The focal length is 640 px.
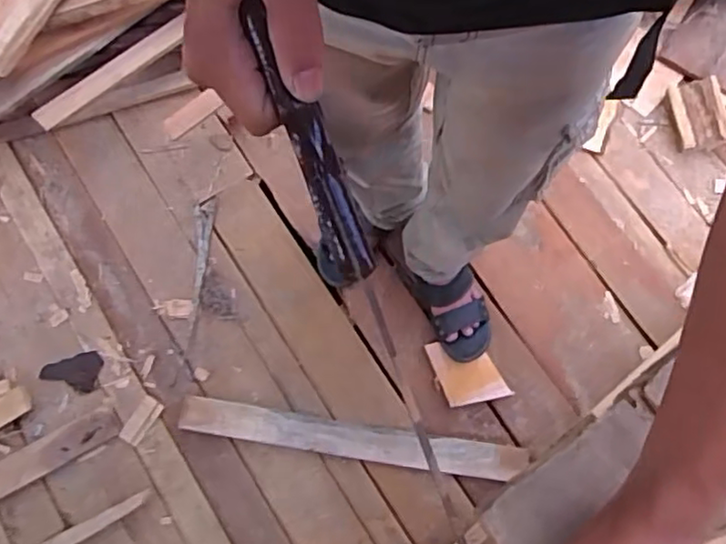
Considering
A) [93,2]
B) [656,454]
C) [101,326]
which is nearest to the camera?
[656,454]

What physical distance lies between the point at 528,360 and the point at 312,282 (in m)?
0.426

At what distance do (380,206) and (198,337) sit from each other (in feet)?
1.385

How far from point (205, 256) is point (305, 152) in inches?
38.40

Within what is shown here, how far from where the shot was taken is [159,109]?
1311 mm

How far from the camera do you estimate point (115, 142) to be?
1.288 metres

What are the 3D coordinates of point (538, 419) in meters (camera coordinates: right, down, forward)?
(0.312, 0.263, 1.169)

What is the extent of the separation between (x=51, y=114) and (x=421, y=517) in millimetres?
972

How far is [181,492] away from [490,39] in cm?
94.3

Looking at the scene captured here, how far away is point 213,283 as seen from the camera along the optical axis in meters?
1.223

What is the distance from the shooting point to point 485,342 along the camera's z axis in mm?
1194

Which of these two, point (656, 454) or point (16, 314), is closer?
point (656, 454)

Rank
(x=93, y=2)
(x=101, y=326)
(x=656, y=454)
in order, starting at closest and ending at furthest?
(x=656, y=454) < (x=93, y=2) < (x=101, y=326)

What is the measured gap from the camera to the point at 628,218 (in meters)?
1.266

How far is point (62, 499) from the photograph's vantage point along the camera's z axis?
3.682 ft

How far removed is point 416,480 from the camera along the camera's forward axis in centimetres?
112.2

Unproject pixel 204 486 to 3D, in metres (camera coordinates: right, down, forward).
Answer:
(-0.281, 0.378, 1.142)

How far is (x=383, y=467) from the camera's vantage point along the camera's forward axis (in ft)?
3.721

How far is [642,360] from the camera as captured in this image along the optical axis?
3.900ft

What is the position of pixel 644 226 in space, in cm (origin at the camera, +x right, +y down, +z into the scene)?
(54.3, -8.9, 126.1)

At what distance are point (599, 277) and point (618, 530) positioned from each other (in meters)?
0.953

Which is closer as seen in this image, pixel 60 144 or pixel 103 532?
pixel 103 532
